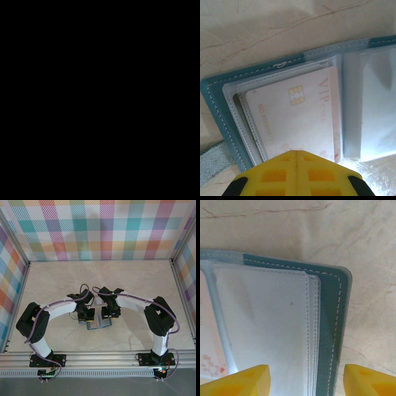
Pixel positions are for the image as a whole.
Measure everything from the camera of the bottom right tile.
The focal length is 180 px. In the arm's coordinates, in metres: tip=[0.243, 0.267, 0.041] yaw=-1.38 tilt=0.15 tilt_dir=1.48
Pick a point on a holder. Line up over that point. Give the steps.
Holder: at (330, 334)
Spot straight below the gripper: (310, 349)
Error right in the image ≈ 0.011 m
Error up in the image ≈ 0.009 m
Image right, in the arm's axes = (cos(yaw), sin(yaw)) = (cos(-1.38), sin(-1.38)) = (0.190, -0.982)
Image up, in the arm's axes = (-sin(yaw), cos(yaw)) = (0.982, 0.190)
Move = error right * image right + error up * image up = 0.011 * (0.190, -0.982) + 0.009 * (0.982, 0.190) = (0.011, -0.009) m
New position = tip + move = (0.243, 0.267) + (0.011, -0.009) = (0.254, 0.258) m
Distance to move = sqrt(0.011^2 + (-0.009)^2) = 0.014 m
Already lined up (within 0.02 m)? 0.014 < 0.02, so yes
